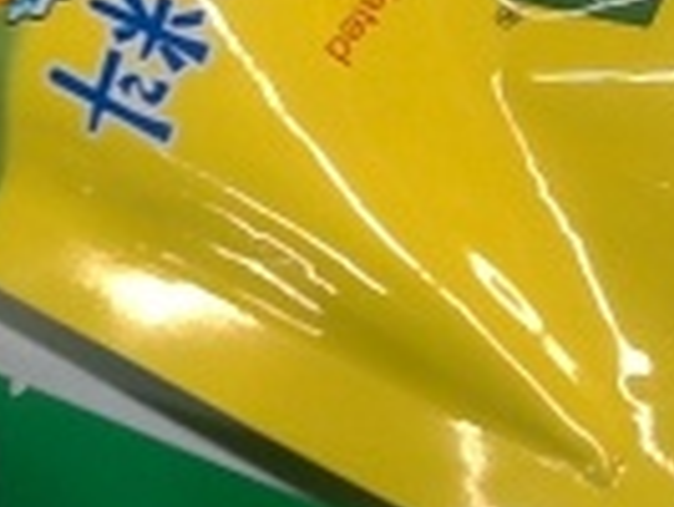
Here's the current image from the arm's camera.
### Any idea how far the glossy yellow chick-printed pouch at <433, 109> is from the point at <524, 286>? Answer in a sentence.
I get 23mm.

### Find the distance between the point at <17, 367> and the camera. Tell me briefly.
Somewhere near 136mm.

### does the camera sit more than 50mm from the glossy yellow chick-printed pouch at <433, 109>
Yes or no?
Yes

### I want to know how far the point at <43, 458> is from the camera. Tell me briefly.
Approximately 121mm.

